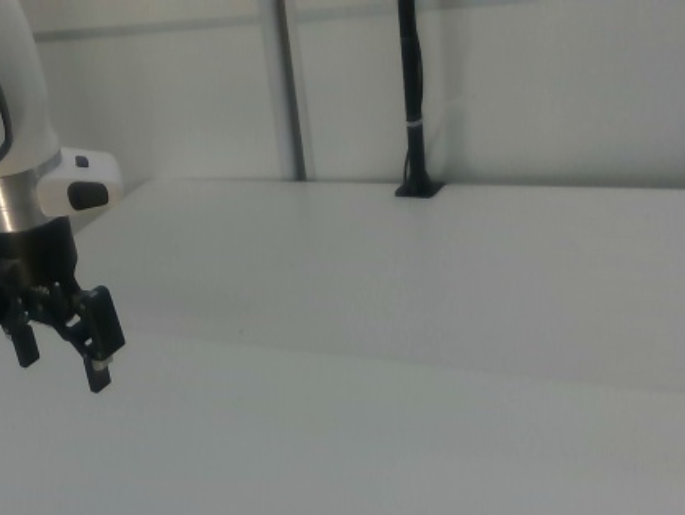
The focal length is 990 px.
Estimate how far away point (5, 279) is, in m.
0.833
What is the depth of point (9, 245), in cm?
80.9
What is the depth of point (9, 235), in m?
0.816
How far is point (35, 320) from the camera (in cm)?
88.9
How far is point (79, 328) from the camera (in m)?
0.867
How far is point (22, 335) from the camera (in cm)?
93.2
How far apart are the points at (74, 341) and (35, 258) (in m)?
0.087
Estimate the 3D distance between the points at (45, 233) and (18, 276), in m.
0.044
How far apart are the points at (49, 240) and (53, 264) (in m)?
0.022
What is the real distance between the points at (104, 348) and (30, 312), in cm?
8.5
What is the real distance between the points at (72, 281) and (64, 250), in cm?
3.0
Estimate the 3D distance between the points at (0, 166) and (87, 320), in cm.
14.8
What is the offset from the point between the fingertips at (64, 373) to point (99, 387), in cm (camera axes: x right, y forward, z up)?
3.6, -3.1, -1.4
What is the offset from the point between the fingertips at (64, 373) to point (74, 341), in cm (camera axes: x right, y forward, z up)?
1.7, -6.0, 2.6
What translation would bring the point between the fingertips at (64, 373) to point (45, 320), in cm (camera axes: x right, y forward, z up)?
-1.0, -4.9, 4.5
